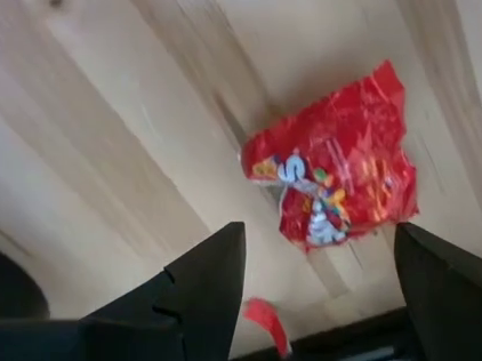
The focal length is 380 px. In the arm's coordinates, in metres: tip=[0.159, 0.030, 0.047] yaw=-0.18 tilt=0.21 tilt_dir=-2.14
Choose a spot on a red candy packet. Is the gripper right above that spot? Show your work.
Red candy packet: at (330, 177)
Spot straight below the gripper: (331, 181)
Error right in the image ~ 0.000 m
Error up in the image ~ 0.001 m
Image right, in the arm's axes = (cos(yaw), sin(yaw)) = (cos(-0.18), sin(-0.18)) = (0.984, -0.179)
Image up, in the arm's axes = (-sin(yaw), cos(yaw)) = (0.179, 0.984)
Move = error right * image right + error up * image up = 0.000 * (0.984, -0.179) + 0.001 * (0.179, 0.984) = (0.000, 0.001) m
New position = tip + move = (0.159, 0.030) + (0.000, 0.001) = (0.159, 0.031) m
Distance to move = sqrt(0.000**2 + 0.001**2) = 0.001 m
Lined up (within 0.02 m)? 0.001 < 0.02, so yes
